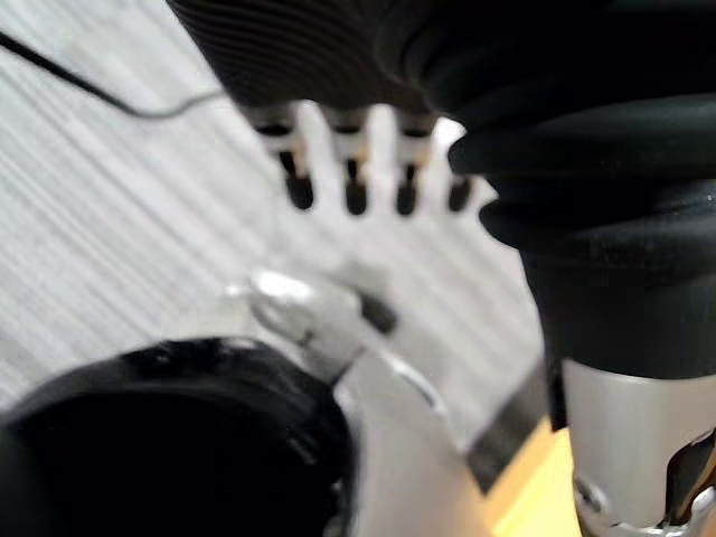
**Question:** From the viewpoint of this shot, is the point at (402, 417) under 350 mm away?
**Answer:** Yes

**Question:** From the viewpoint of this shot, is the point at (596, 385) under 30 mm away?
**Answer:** No

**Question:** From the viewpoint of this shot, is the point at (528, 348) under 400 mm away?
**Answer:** No

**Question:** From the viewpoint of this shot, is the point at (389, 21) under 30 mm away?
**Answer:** No

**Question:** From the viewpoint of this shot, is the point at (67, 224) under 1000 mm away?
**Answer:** Yes

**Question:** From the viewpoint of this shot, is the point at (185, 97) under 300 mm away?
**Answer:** No

